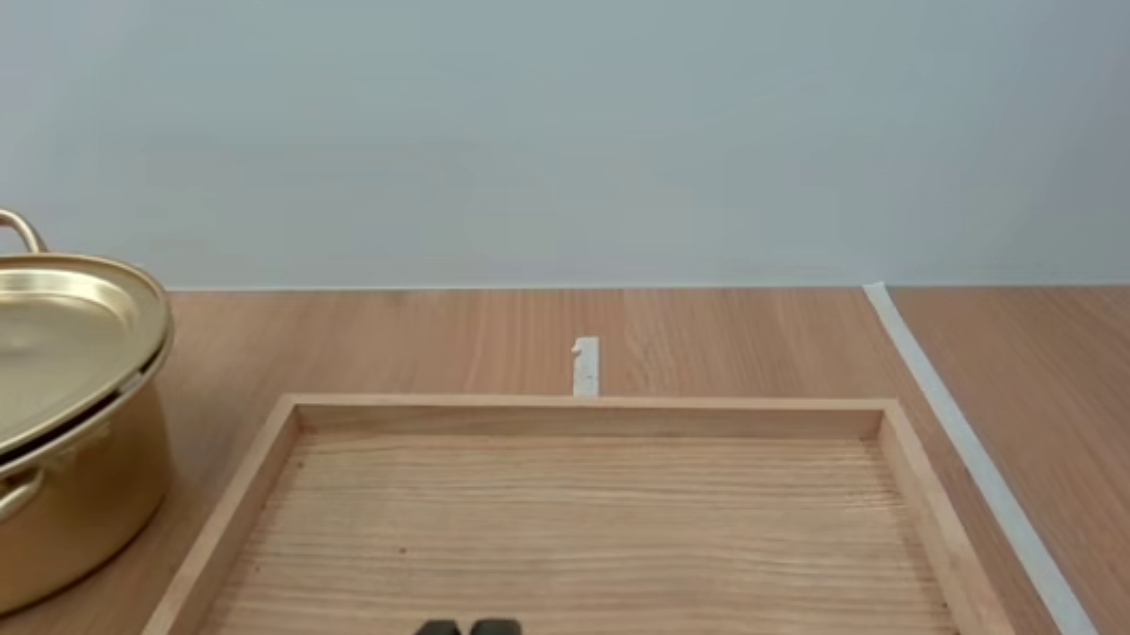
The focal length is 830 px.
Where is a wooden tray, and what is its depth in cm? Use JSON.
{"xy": [578, 555], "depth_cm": 29.3}
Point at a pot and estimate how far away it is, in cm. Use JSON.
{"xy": [5, 491], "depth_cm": 25.2}
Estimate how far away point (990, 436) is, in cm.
35.4
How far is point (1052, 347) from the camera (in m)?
0.413
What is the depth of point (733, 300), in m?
0.464
